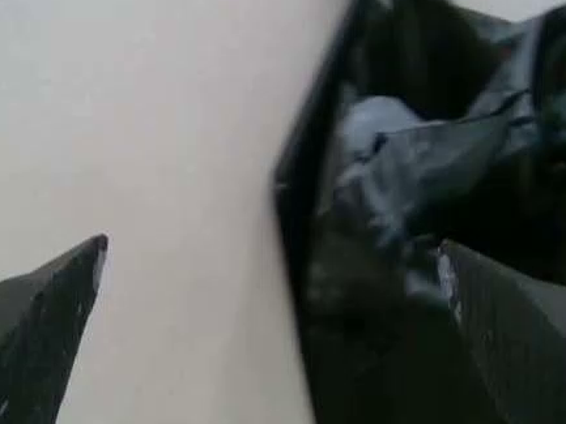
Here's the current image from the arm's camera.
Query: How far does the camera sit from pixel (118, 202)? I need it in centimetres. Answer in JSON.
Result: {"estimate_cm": 34.5}
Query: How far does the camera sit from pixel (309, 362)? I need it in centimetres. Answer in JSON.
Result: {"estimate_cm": 42.8}
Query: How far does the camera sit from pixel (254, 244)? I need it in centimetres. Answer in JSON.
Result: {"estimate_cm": 40.3}
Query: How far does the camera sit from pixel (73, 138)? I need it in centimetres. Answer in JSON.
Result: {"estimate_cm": 32.6}
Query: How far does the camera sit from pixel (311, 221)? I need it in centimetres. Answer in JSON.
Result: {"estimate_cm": 39.9}
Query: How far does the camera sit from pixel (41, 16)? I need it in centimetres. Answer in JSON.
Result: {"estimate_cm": 30.8}
